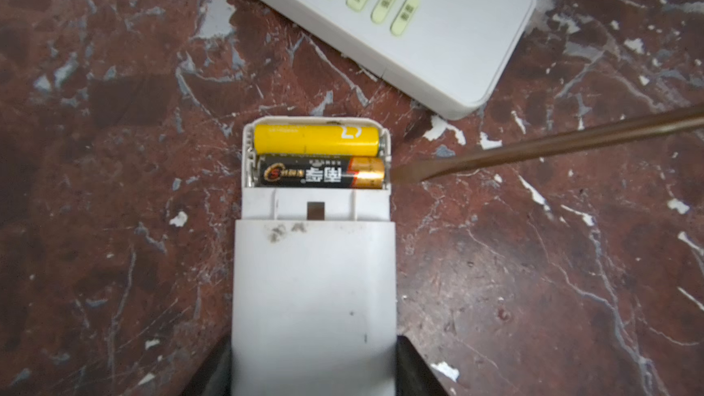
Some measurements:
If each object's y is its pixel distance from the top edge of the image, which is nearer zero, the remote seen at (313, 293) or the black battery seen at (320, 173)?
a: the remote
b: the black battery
b
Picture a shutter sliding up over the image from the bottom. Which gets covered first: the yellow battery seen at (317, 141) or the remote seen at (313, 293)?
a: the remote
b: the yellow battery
a
